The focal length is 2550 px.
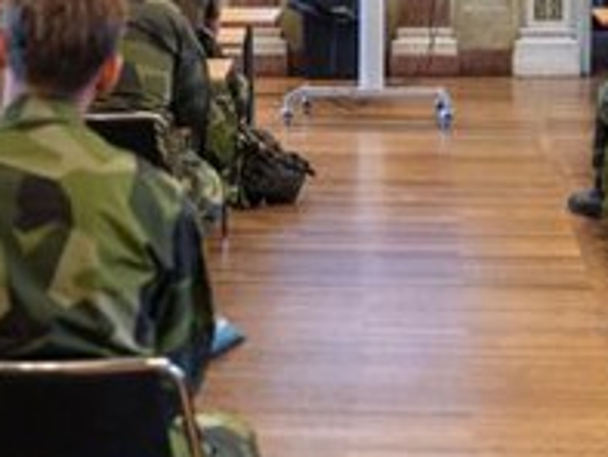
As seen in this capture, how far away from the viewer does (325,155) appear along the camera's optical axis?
452 inches

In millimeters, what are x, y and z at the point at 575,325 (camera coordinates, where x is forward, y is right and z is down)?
(7676, 815, 292)

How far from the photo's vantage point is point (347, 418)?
647cm

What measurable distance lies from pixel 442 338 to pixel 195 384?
3.94 m

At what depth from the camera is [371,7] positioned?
13.1 m

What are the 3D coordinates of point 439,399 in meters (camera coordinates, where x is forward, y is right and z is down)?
(6.68, 0.36, 0.45)

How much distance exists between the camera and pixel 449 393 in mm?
6748

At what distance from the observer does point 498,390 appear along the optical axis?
6795 mm

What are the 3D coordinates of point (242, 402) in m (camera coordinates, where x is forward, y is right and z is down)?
(6.65, -0.16, 0.45)

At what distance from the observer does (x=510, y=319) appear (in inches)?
305

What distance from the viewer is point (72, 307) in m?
3.31

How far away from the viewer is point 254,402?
6639mm

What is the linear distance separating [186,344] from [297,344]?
389 centimetres

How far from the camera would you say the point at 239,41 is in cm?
1064
